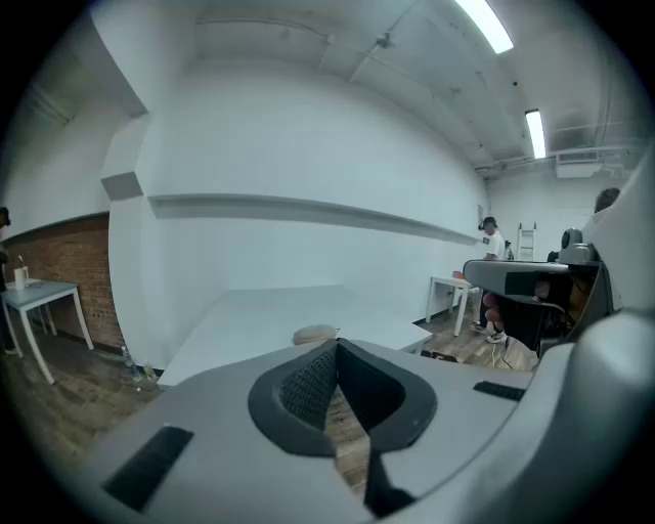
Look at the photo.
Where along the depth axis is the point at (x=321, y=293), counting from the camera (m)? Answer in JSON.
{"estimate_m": 1.31}
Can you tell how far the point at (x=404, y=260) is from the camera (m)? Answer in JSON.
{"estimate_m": 2.02}
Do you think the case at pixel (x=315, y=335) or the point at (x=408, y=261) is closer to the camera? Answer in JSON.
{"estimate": "case at pixel (x=315, y=335)"}
